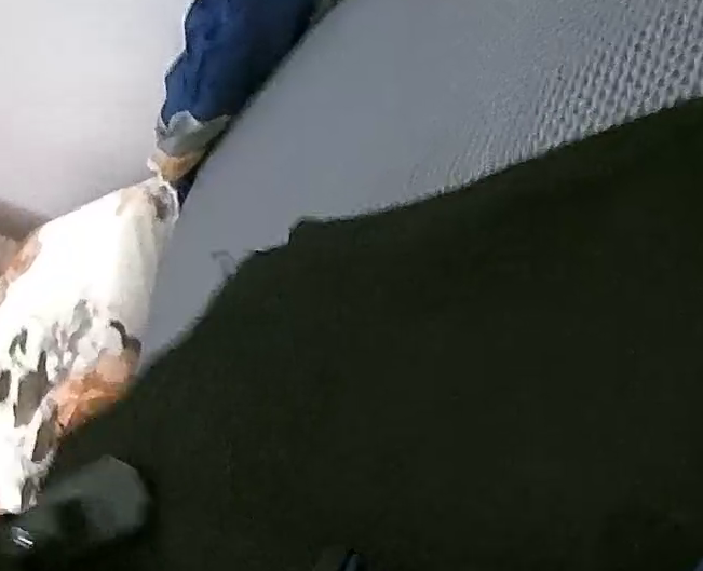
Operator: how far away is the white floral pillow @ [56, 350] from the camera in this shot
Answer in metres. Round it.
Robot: 0.79 metres
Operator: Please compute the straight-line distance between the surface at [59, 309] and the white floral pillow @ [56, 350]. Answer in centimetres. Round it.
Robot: 6 centimetres
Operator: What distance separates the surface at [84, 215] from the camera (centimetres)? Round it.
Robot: 90 centimetres
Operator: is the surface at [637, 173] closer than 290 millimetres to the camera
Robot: yes
